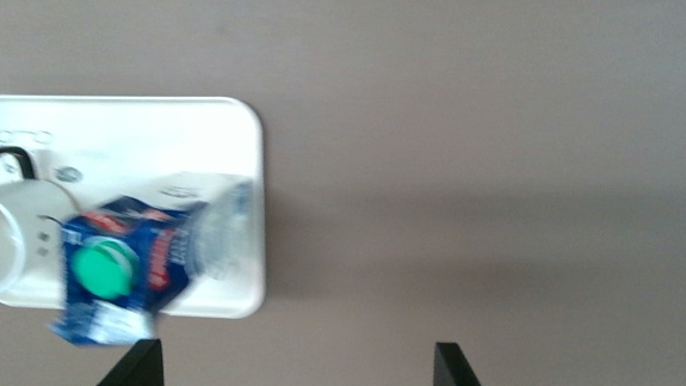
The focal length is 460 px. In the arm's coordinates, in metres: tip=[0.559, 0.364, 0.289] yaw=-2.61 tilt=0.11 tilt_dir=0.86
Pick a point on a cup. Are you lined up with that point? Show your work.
Cup: at (0, 231)
Going straight down, the gripper lands at: (349, 203)
Offset right in the picture ≈ -0.341 m
Offset up in the picture ≈ -0.023 m
Picture right, in the arm's axes = (cos(yaw), sin(yaw)) = (cos(-2.61), sin(-2.61)) = (-0.862, -0.507)
Picture up, in the arm's axes = (-sin(yaw), cos(yaw)) = (0.507, -0.862)
Move = offset right × picture right + offset up × picture up = -0.341 × (-0.862, -0.507) + (-0.023) × (0.507, -0.862) = (0.282, 0.193) m
New position = tip + move = (0.559, 0.364) + (0.282, 0.193) = (0.841, 0.557) m
Length of the move = √(0.282² + 0.193²) = 0.342 m
Lined up (within 0.02 m)? 0.342 ≥ 0.02, so no
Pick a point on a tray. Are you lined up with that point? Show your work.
Tray: at (96, 145)
Going straight down, the gripper lands at: (349, 203)
Offset right in the picture ≈ -0.252 m
Offset up in the picture ≈ 0.057 m
Picture right, in the arm's axes = (cos(yaw), sin(yaw)) = (cos(-2.61), sin(-2.61)) = (-0.862, -0.507)
Picture up, in the arm's axes = (-sin(yaw), cos(yaw)) = (0.507, -0.862)
Move = offset right × picture right + offset up × picture up = -0.252 × (-0.862, -0.507) + 0.057 × (0.507, -0.862) = (0.246, 0.079) m
New position = tip + move = (0.559, 0.364) + (0.246, 0.079) = (0.805, 0.443) m
Length of the move = √(0.246² + 0.079²) = 0.258 m
Lined up (within 0.02 m)? 0.258 ≥ 0.02, so no
